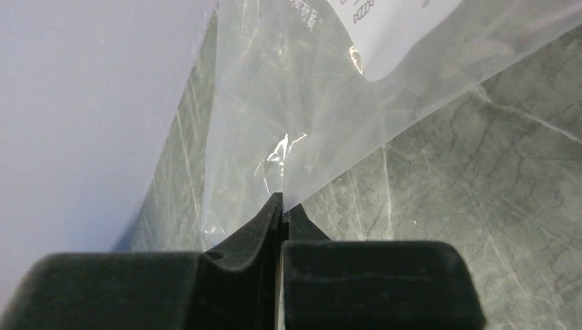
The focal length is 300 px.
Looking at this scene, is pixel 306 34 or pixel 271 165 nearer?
pixel 306 34

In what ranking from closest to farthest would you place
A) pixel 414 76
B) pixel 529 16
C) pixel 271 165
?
pixel 529 16, pixel 414 76, pixel 271 165

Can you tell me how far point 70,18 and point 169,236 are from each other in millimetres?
312

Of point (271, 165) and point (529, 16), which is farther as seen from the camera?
point (271, 165)

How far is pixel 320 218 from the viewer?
0.227 meters

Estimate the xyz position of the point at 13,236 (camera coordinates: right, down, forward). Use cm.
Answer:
(-47.5, 12.1, 49.4)

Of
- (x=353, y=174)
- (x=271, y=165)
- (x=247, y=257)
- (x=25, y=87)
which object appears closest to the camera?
(x=247, y=257)

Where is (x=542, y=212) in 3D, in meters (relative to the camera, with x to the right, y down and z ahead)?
(0.108, 0.021, 0.129)

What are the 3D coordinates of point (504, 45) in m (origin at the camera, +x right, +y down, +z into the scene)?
(0.099, -0.056, 0.141)

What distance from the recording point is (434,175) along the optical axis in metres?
0.164

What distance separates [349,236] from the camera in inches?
8.15

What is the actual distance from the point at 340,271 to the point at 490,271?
14.7 centimetres

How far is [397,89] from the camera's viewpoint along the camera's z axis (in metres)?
0.182

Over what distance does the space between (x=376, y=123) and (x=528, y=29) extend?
0.087m

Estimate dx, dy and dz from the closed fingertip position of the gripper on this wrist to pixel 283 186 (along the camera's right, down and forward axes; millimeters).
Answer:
(-6, 1, 112)

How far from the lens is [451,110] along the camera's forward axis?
158 millimetres

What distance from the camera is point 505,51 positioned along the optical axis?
5.52 inches

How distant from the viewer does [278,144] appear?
26.9 cm

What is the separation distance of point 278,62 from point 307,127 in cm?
7.4

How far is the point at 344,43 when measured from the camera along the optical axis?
0.215m

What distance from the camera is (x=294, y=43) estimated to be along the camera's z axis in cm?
25.7

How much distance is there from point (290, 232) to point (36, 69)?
39.2 cm

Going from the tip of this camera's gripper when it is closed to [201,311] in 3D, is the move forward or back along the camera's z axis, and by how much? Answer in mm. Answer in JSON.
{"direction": "back", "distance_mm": 114}

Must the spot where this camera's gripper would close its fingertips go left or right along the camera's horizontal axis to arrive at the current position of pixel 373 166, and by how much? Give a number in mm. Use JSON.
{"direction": "right", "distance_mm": 56}

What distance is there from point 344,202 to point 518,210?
101mm

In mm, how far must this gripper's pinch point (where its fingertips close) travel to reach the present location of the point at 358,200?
71

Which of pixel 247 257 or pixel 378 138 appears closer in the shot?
pixel 247 257
